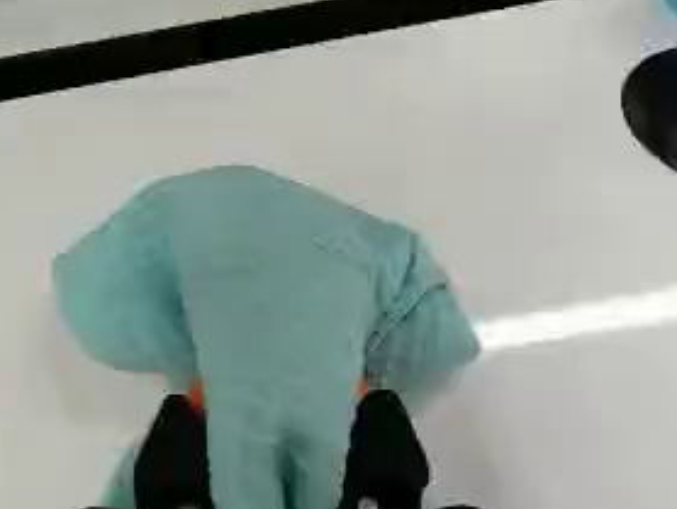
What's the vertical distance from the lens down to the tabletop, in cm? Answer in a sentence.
The camera is at 20.1 cm.
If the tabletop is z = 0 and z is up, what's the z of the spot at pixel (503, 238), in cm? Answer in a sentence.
Its height is 0.0 cm.
